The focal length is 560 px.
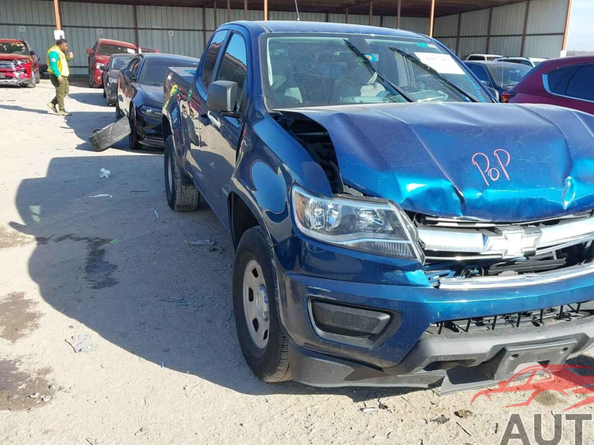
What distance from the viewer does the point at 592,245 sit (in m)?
2.52

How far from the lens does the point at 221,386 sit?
3.01 metres

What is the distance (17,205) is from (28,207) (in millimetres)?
163

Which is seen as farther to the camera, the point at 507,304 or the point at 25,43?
the point at 25,43

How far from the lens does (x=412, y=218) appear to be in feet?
7.52

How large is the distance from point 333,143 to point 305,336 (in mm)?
848

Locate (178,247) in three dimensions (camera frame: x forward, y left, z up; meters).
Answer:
(5.05, 1.06, -0.22)

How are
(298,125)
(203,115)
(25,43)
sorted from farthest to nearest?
(25,43) > (203,115) > (298,125)

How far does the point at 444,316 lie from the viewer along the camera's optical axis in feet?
7.23

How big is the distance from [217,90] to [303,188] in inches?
48.2

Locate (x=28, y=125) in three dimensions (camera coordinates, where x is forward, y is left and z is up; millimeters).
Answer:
(12137, 5780, 2087)

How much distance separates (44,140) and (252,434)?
944 centimetres

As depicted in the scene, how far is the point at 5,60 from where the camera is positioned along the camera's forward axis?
19.8 metres

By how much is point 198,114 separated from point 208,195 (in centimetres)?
68

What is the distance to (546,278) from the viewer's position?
2374mm

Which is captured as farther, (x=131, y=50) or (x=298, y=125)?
(x=131, y=50)

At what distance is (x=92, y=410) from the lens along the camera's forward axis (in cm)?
282

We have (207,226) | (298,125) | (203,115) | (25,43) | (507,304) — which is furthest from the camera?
(25,43)

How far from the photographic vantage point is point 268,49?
3595 millimetres

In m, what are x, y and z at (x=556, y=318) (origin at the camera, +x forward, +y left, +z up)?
(2.42, -1.14, -0.42)

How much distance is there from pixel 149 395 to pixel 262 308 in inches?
29.7

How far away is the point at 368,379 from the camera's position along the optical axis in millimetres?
2407
